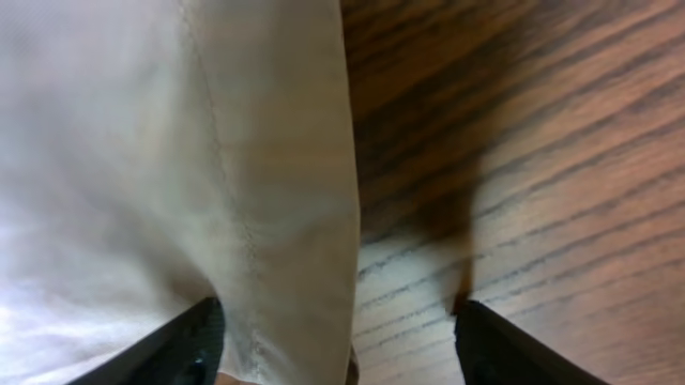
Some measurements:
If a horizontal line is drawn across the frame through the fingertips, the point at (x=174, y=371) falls below it.
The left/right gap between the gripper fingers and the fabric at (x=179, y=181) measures 0.038 metres left.
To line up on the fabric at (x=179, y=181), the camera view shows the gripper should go up.
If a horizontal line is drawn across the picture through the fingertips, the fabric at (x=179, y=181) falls above it.
